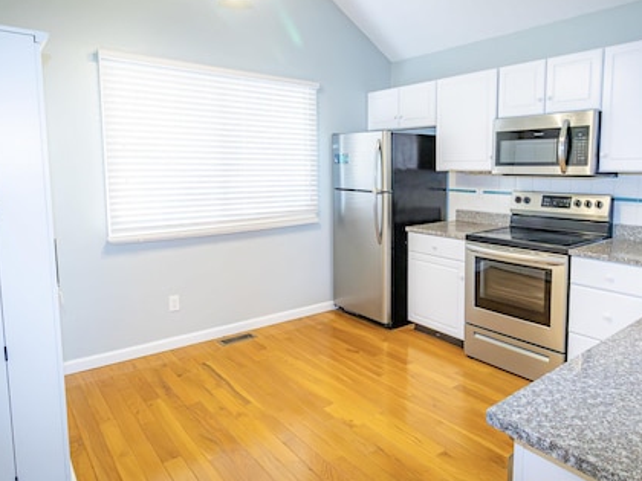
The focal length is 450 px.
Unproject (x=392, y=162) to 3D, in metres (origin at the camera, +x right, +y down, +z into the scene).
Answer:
(0.59, -0.63, 3.59)

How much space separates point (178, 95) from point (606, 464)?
11.1ft

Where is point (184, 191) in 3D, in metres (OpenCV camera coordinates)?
(-0.99, -0.37, 3.50)

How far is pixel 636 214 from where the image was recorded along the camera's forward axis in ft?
8.93

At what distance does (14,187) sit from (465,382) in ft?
8.36

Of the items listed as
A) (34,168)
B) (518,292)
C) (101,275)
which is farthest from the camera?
(101,275)

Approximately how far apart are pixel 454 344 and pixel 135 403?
2198mm

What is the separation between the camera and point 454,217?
401cm

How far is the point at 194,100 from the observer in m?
3.47

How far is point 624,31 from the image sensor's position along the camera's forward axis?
8.75ft

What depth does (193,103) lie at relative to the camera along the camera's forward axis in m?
3.46

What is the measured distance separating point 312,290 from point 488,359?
177 cm

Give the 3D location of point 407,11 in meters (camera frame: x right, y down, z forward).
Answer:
(0.74, -1.95, 3.69)

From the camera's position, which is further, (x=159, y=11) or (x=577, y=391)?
(x=159, y=11)

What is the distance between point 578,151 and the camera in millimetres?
2606

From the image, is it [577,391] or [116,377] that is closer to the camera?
[577,391]

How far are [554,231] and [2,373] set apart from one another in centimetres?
316

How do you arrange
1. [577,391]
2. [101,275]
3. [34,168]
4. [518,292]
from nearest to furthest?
1. [577,391]
2. [34,168]
3. [518,292]
4. [101,275]

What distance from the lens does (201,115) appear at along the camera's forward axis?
3508mm

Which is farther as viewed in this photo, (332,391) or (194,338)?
(194,338)

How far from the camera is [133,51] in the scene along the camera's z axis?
10.6 ft

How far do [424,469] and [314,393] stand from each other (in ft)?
3.10

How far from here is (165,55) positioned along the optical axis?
3327 mm
